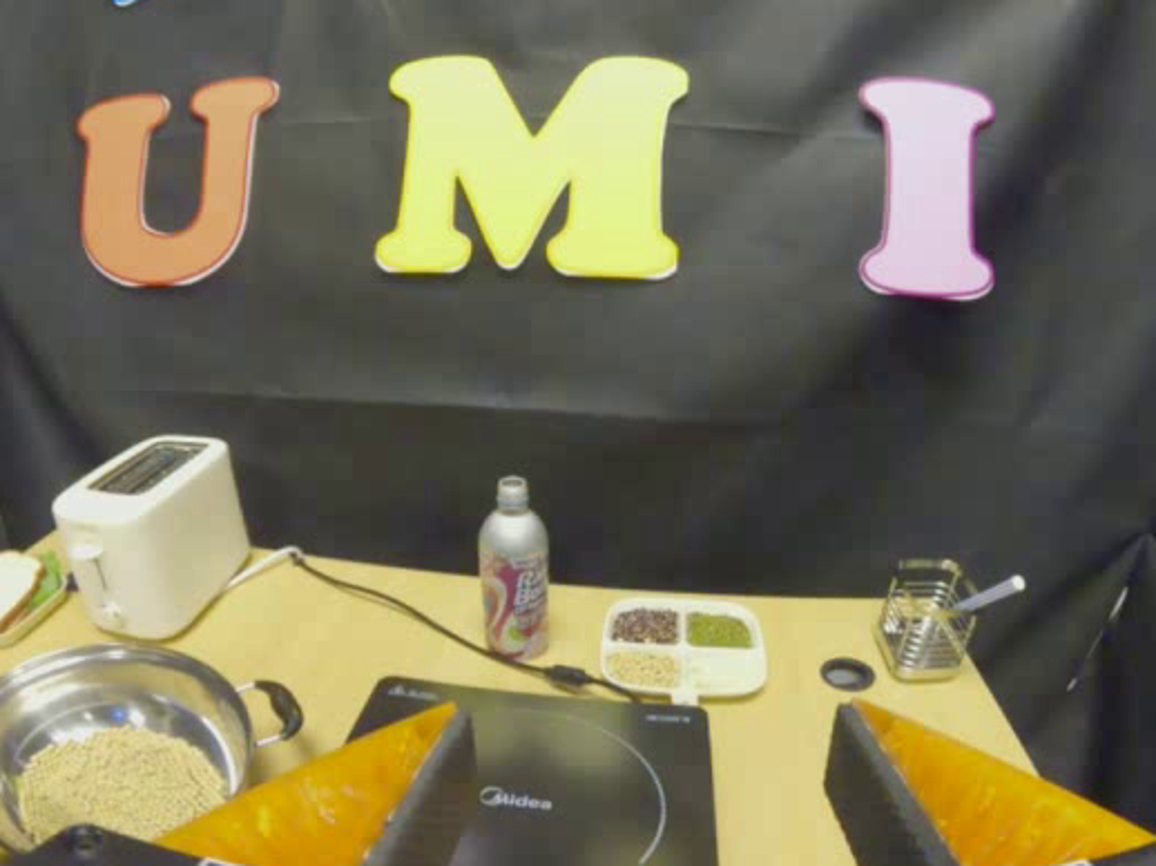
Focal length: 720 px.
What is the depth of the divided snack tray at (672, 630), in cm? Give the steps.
True size ≈ 16.1 cm
Edges: (600, 643), (763, 656)
Size in the image = √((763 - 600)² + (656 - 643)²) = 164 px
Depth = focal length × true size / size in the image = 720 × 16.1 / 164 = 70.7 cm
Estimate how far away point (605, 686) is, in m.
0.62
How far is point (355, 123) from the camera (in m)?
0.77
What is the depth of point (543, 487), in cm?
90.4
